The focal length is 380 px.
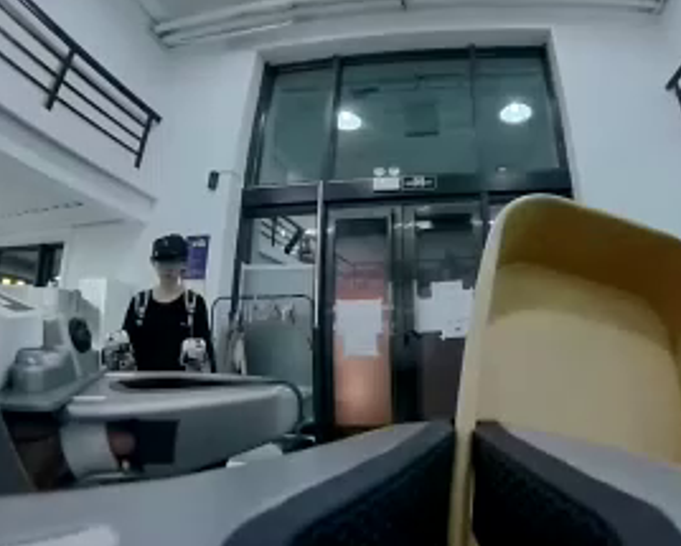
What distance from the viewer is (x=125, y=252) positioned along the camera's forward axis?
4.249 m

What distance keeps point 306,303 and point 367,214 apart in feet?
3.292

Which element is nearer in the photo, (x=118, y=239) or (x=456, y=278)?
(x=456, y=278)

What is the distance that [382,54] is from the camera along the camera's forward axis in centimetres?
395.1

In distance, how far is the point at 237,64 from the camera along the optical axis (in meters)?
4.217

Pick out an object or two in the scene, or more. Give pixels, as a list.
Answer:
- container (613, 339)

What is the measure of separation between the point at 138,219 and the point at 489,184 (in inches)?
143.44

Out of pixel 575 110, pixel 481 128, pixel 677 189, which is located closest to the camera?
pixel 677 189

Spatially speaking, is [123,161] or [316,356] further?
[123,161]

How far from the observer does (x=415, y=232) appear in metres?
3.494

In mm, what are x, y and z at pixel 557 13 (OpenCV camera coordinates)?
(2122, -2769, 3076)

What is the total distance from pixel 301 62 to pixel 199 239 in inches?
90.75

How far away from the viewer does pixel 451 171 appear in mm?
3523

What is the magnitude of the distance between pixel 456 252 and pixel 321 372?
1.632 meters

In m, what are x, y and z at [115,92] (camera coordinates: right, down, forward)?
(-2.503, -1.838, 3.878)

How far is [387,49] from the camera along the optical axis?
12.702 ft

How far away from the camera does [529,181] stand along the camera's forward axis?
314.6 cm

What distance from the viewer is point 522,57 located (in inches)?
136.78
